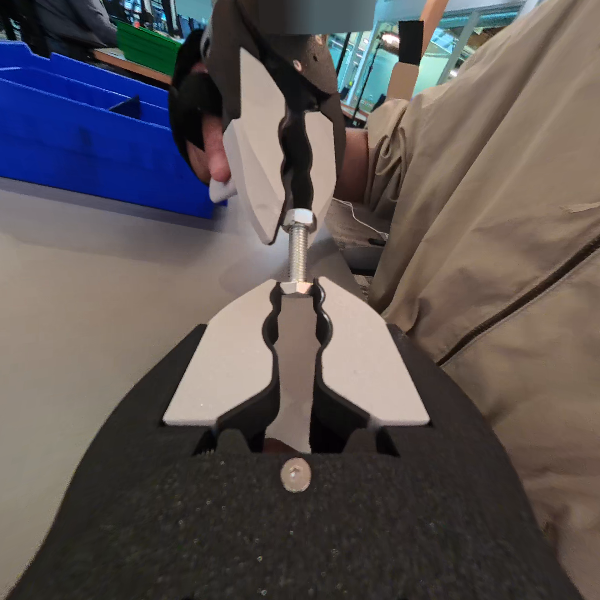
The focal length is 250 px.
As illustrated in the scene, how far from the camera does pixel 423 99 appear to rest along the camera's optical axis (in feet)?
1.054

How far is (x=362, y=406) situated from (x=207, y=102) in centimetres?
17.2

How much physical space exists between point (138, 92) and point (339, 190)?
353 millimetres

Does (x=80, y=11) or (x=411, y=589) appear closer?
(x=411, y=589)

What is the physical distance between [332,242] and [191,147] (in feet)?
0.907

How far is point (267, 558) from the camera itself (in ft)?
0.129

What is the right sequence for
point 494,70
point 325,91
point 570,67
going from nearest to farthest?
point 325,91, point 570,67, point 494,70

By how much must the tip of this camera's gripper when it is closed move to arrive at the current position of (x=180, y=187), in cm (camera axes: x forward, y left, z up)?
(17.3, 14.9, 13.2)

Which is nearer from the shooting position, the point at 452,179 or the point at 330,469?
the point at 330,469

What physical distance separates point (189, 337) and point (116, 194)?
33.2cm

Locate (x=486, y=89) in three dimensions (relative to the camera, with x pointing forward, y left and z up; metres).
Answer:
(0.257, -0.191, 0.215)

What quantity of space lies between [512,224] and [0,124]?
49.8 cm

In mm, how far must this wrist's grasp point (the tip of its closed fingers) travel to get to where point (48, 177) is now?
353

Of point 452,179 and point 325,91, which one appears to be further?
point 452,179

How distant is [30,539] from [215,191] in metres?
0.190

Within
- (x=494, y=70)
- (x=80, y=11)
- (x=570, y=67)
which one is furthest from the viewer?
(x=80, y=11)

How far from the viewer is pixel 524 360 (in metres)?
0.208

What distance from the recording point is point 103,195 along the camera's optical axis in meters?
0.315

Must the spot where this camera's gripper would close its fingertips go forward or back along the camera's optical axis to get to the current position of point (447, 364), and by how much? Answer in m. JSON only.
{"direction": "forward", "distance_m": 0.128}

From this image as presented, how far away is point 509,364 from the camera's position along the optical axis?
217 mm

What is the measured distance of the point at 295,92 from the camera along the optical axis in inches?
6.05

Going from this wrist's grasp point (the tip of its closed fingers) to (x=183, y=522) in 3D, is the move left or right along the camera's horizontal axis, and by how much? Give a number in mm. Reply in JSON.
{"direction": "left", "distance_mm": 19}

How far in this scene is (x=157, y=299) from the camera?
23.1 centimetres

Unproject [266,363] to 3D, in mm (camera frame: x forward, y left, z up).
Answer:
(78, 10, -20)

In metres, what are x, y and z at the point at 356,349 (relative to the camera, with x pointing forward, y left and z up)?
(0.083, -0.019, -0.016)

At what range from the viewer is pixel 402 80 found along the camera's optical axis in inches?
76.71

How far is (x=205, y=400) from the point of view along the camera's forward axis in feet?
0.219
